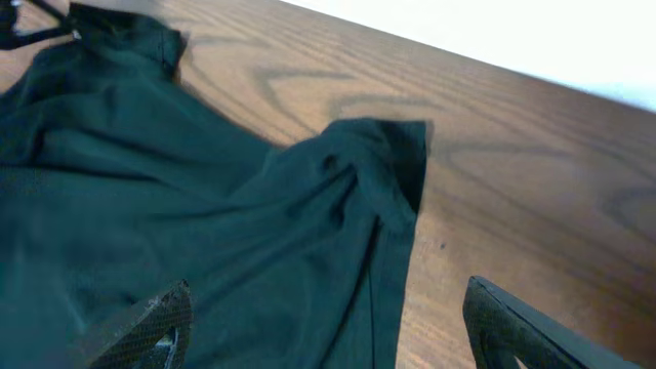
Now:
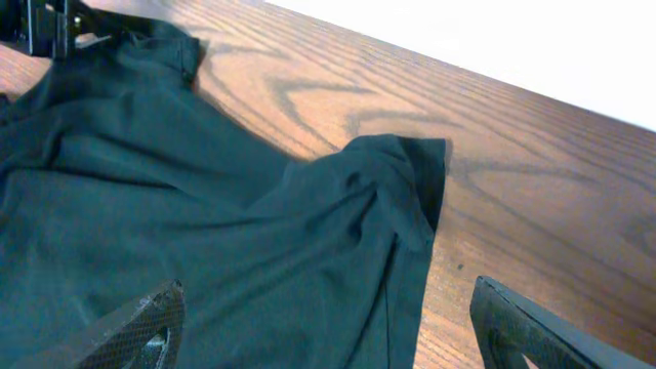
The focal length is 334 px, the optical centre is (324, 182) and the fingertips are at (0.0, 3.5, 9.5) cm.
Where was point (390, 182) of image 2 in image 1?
[367, 164]
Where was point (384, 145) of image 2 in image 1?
[362, 127]
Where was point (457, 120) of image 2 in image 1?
[437, 102]
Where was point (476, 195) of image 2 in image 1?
[457, 175]
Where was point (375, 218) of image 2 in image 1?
[357, 201]
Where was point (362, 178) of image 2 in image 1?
[339, 161]
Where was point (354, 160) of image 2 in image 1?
[330, 143]
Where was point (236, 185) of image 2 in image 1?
[218, 173]
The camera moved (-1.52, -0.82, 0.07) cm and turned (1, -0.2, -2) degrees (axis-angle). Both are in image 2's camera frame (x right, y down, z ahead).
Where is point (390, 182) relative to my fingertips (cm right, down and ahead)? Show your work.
In image 1: (367, 164)
Lens distortion: small
Without the rotation = (367, 164) rotated by (-1, 0.2, 2) degrees = (369, 171)
Parallax in x = 369 − 390 = -21 px
Pixels from centre = 369 − 324 = 45 px
Depth = (focal length × move right − pixels from centre × move ahead) ÷ parallax = (334 × (-1.52) − 45 × 0.07) ÷ (-21) = (-507.68 − 3.15) ÷ (-21) = -510.83 ÷ (-21) = 24.3 cm
Right of the camera = (x − centre x) × depth ÷ focal length = (390 − 324) × 24.3 ÷ 334 = 4.8 cm
Down from the camera = (y − centre y) × depth ÷ focal length = (182 − 182) × 24.3 ÷ 334 = 0.0 cm
Offset = (right, down, depth) − fingertips = (4.8, 0.0, 24.3) − (0.0, 3.5, 9.5) = (4.8, -3.5, 14.8) cm
Between the fingers? no
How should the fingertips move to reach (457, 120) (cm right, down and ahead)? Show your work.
In image 1: (437, 102)
Lens distortion: small
Without the rotation = (437, 102) rotated by (-1, 0.2, 2) degrees = (440, 112)
Parallax in x = 440 − 457 = -17 px
Pixels from centre = 440 − 324 = 116 px
Depth = (focal length × move right − pixels from centre × move ahead) ÷ parallax = (334 × (-1.52) − 116 × 0.07) ÷ (-17) = (-507.68 − 8.12) ÷ (-17) = -515.8 ÷ (-17) = 30.3 cm
Right of the camera = (x − centre x) × depth ÷ focal length = (457 − 324) × 30.3 ÷ 334 = 12.1 cm
Down from the camera = (y − centre y) × depth ÷ focal length = (120 − 182) × 30.3 ÷ 334 = -5.6 cm
Offset = (right, down, depth) − fingertips = (12.1, -5.6, 30.3) − (0.0, 3.5, 9.5) = (12.1, -9.1, 20.8) cm
Between the fingers? no
